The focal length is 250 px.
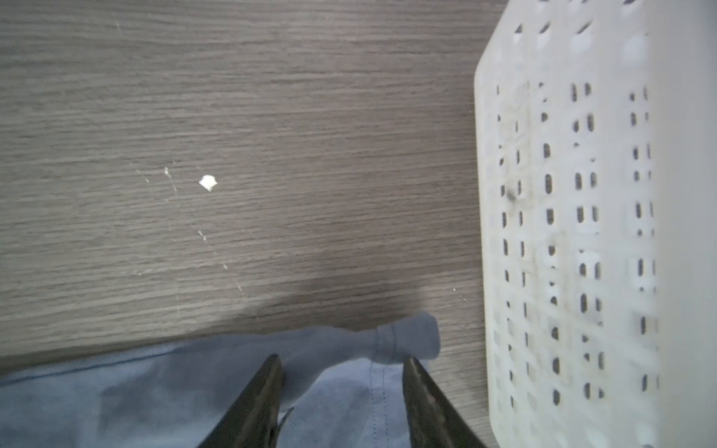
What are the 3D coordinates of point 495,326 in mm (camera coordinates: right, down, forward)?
(74, 47, 125)

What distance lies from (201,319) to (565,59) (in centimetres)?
17.0

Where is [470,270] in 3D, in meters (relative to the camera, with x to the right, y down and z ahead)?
(0.067, 0.023, 0.137)

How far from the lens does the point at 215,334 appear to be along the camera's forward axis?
0.12 metres

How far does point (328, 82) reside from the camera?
0.13 m

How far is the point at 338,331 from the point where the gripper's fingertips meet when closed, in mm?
31

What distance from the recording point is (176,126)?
0.399ft

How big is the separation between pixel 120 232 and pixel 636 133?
0.617ft

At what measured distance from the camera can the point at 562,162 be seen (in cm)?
7.9

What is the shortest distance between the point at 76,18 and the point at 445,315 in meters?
0.23

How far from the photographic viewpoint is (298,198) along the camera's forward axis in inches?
5.02

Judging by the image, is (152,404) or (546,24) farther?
(152,404)

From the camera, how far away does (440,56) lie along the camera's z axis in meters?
0.13

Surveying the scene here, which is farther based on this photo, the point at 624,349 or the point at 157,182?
the point at 157,182

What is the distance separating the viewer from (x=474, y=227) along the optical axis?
0.449ft

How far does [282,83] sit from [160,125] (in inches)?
2.42

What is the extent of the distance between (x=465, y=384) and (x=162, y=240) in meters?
0.17

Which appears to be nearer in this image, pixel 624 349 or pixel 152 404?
pixel 624 349

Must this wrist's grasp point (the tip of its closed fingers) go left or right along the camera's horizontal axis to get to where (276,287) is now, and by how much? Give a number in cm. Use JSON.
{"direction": "left", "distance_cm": 3.4}

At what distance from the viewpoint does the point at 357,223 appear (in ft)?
0.43

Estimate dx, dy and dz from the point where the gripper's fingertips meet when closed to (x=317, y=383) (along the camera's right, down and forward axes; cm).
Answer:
(-1.3, 2.4, 3.2)

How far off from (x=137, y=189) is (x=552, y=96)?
0.17 m

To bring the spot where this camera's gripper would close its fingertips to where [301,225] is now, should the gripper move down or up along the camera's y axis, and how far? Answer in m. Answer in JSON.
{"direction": "up", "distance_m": 0.050}

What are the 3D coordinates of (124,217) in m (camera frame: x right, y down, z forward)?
(-0.105, -0.004, 0.119)

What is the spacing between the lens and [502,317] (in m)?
0.12
